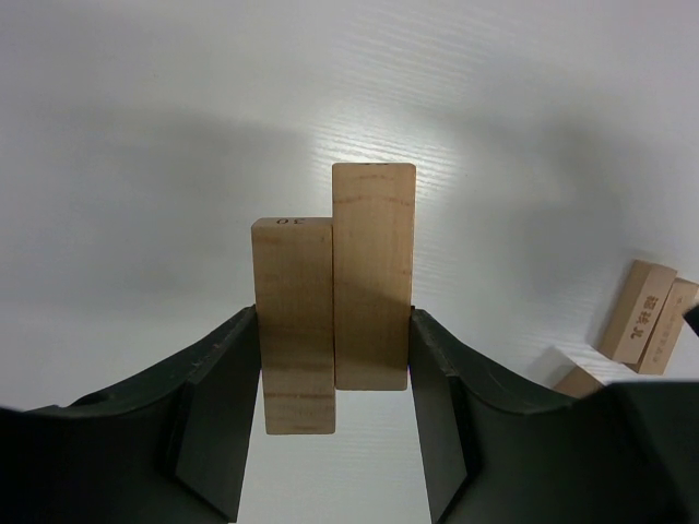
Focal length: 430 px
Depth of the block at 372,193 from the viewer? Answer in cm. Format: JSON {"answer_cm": 12.9}
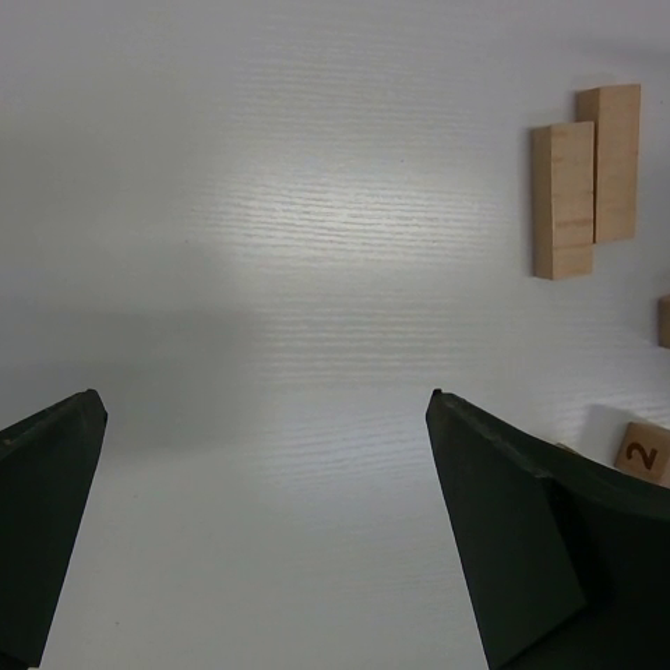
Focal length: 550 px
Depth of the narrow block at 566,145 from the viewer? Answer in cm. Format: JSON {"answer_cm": 26.1}
